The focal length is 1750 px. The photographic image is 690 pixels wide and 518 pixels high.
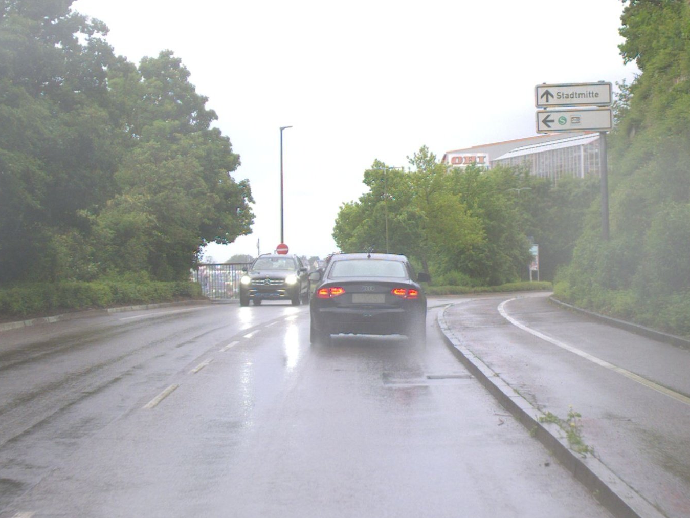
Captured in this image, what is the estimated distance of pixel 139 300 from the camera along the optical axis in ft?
150

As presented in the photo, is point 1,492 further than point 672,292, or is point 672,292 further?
point 672,292

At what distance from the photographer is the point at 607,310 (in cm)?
3200

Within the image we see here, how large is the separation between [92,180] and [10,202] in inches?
69.3

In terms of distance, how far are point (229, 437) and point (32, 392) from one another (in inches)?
185

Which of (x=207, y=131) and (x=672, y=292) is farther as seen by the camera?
(x=207, y=131)

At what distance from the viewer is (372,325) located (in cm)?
2532

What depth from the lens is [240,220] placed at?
62881 millimetres

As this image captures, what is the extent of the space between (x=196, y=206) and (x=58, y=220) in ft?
56.0

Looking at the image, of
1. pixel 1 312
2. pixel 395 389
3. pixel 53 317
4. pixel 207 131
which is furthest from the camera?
pixel 207 131

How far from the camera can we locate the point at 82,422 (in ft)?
47.9

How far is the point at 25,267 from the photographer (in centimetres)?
4091

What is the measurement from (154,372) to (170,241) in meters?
34.6

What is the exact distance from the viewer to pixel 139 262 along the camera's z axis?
1980 inches

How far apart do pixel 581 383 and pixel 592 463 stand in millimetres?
6274

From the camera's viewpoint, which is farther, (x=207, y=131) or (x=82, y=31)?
(x=207, y=131)

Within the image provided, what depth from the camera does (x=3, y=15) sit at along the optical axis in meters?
39.5

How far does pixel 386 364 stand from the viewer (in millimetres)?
25477

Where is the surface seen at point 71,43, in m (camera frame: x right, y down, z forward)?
(-5.77, -4.52, 37.01)

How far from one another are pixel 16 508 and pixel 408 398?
1578 centimetres

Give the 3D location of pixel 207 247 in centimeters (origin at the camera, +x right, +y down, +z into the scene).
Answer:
(-506, -41, 6476)

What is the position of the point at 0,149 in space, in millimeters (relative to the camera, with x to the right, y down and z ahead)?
(-6257, -1965, 31824)

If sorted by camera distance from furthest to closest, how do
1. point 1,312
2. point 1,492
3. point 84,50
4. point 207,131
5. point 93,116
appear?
point 207,131, point 84,50, point 93,116, point 1,312, point 1,492
